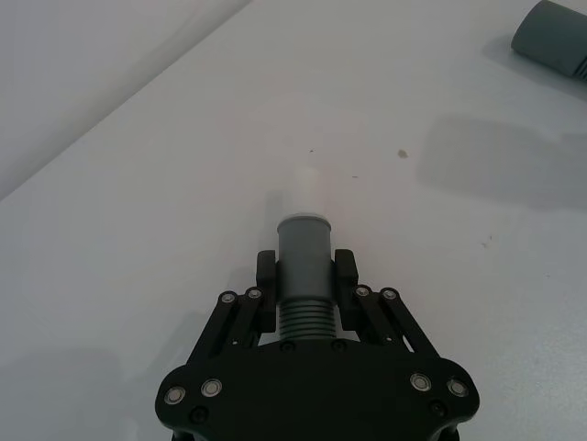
Depth check: which is nearer the camera, pixel <351, 172> or pixel <100, 385>? pixel <100, 385>
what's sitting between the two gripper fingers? A grey cylindrical part with a ribbed section is between the fingers.
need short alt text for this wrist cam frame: A black gripper with a grey ribbed cylinder between its fingers over a pale surface, with a similar part at the upper right.
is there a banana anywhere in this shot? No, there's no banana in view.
Compare the depth of pixel <126, 235> and pixel <355, 148>; which is closer to the camera? pixel <126, 235>
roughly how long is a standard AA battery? An AA battery is about 50 mm long.
